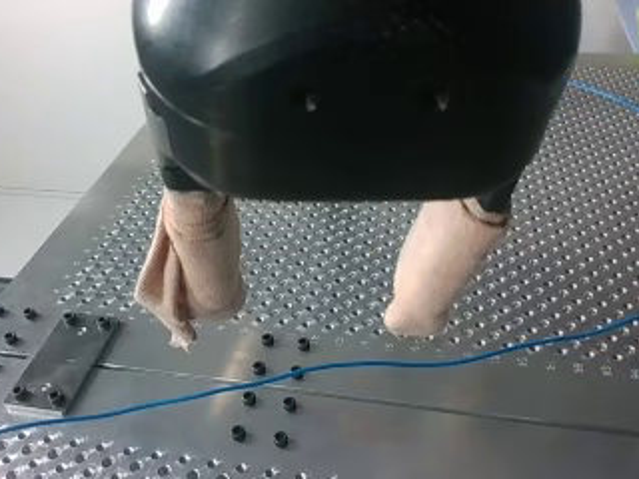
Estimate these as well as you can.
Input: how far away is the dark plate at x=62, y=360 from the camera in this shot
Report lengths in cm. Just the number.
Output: 48.1
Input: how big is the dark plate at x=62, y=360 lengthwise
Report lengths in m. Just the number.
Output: 0.098
